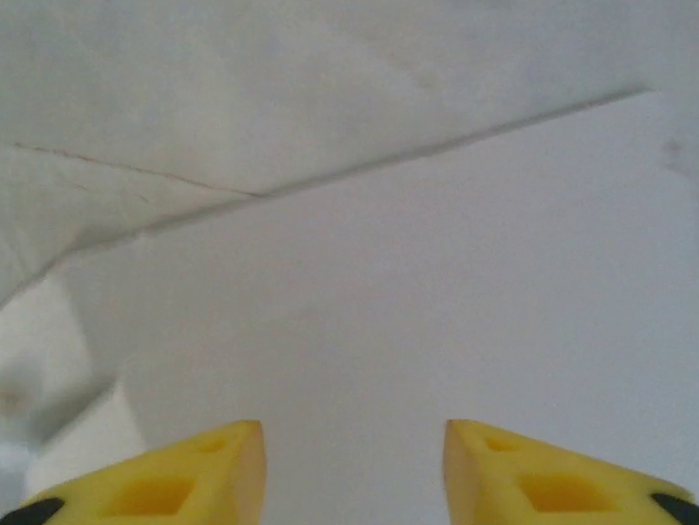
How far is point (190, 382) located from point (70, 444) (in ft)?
0.10

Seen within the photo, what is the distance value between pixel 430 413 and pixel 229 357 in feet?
0.28

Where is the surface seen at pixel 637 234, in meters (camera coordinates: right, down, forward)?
(0.127, -0.012, 0.213)

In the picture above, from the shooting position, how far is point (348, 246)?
0.14 m

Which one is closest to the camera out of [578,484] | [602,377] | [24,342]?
[578,484]

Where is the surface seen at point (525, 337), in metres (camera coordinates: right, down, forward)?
(0.070, 0.030, 0.194)

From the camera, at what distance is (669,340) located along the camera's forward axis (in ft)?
0.88

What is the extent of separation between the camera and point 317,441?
0.15 metres

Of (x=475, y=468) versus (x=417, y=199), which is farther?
(x=417, y=199)

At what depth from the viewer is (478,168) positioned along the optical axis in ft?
0.50

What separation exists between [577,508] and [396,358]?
9.1 centimetres

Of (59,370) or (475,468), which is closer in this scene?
(475,468)

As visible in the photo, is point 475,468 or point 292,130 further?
point 292,130

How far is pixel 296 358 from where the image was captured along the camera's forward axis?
139mm

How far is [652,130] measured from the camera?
0.633 feet

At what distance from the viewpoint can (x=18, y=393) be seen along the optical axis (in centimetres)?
10.5

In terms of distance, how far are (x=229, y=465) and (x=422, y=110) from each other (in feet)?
0.34

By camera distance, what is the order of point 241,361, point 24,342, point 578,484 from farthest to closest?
point 241,361, point 24,342, point 578,484

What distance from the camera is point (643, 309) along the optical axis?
0.24 m

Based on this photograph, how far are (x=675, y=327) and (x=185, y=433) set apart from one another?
262 mm

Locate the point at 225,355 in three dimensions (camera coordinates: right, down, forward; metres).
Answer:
(-0.032, 0.024, 0.127)

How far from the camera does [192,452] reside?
76 mm

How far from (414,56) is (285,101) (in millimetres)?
39
